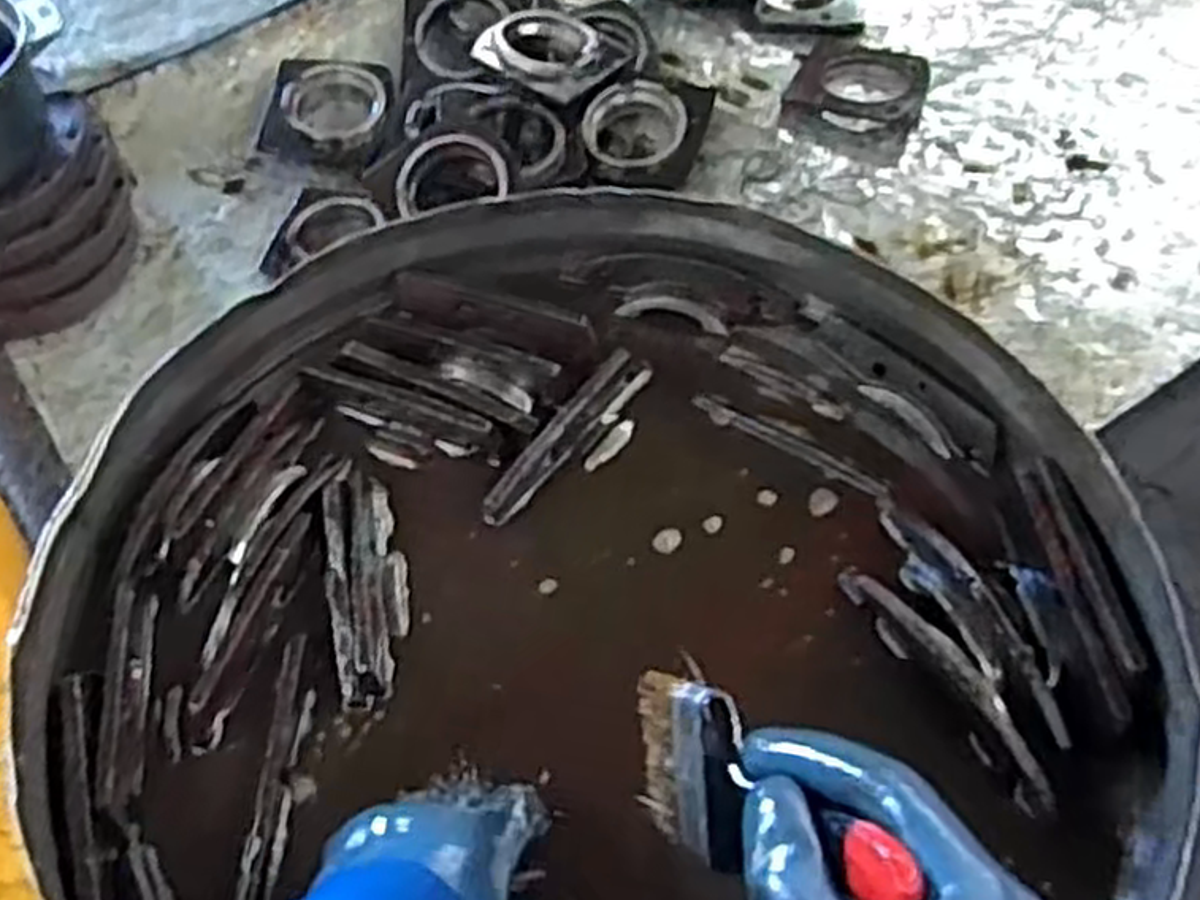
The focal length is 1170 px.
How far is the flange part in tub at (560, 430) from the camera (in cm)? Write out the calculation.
Opposite edges: (638, 363), (486, 525)
Physical span: about 13.8 cm
Apparent span = sqrt((638 - 486)^2 + (525 - 363)^2) = 222 px
Distance = focal length * physical span / apparent span = 1170 * 13.8 / 222 = 72.7 cm
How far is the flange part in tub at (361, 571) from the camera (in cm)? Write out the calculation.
Opposite edges: (357, 463), (368, 710)
Physical span: about 14.4 cm
Apparent span = sqrt((368 - 357)^2 + (710 - 463)^2) = 247 px
Distance = focal length * physical span / apparent span = 1170 * 14.4 / 247 = 68.2 cm
